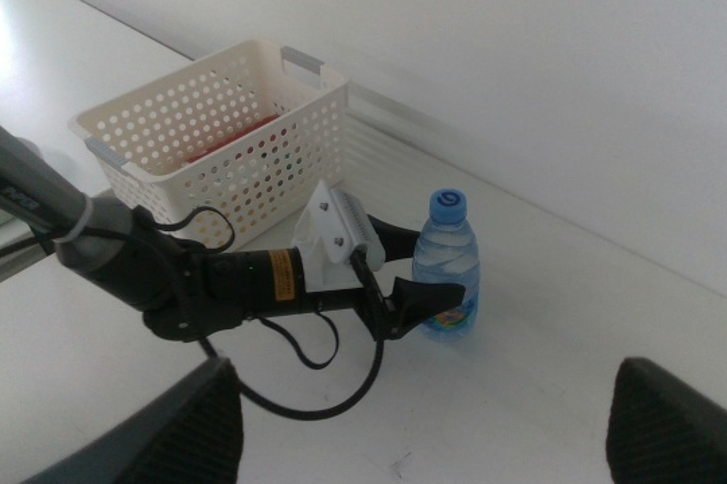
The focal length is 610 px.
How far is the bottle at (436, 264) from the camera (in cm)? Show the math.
Physical span ≈ 6.0 cm
Endpoints: (412, 264), (479, 264)
Span in pixels = 479 - 412 = 67 px
Depth = focal length × physical span / span in pixels = 610 × 6.0 / 67 = 54.6 cm
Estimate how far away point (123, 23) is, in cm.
122.8
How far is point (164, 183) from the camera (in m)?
0.56
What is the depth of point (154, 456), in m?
0.08
